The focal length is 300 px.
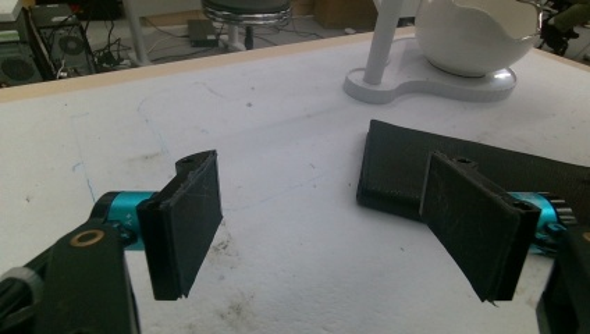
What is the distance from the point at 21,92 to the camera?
10.96 inches

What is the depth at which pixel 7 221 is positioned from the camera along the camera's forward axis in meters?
0.174

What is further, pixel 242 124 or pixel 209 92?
pixel 209 92

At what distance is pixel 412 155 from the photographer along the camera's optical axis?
9.09 inches

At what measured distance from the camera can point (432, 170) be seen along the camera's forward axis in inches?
4.15

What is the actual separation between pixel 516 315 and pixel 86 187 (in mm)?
269

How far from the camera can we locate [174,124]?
26.2 cm

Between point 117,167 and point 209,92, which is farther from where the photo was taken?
point 209,92

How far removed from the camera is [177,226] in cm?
7.2

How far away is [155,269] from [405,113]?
0.965ft

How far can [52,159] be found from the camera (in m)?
0.216

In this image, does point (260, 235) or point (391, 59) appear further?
point (391, 59)

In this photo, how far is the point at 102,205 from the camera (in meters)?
0.077

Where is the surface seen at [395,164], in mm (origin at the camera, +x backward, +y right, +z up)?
(-220, 73, 2)

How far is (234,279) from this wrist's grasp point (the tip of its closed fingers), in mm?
83

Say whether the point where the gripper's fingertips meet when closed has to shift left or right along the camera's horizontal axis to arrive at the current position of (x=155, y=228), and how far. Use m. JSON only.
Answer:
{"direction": "left", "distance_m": 0.042}

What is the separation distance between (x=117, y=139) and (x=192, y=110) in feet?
0.227

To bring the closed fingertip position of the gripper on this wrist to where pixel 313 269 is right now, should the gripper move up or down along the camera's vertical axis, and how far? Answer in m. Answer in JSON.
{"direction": "down", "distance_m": 0.050}

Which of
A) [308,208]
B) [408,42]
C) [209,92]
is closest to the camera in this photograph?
[308,208]

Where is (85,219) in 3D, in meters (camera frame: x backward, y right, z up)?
(-0.181, -0.126, -0.031)

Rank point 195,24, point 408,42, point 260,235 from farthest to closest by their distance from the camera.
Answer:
point 195,24 > point 408,42 > point 260,235

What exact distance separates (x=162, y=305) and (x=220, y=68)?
0.276 meters

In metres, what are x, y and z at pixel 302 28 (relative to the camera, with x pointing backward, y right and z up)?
(-2.450, 0.060, 1.128)

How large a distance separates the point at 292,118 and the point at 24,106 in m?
0.235

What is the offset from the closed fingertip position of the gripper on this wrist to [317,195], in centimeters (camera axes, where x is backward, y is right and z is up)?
(-10.1, 0.7, -1.3)

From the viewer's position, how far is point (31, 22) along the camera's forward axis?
46.53 inches

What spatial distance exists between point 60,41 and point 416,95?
1.466 metres
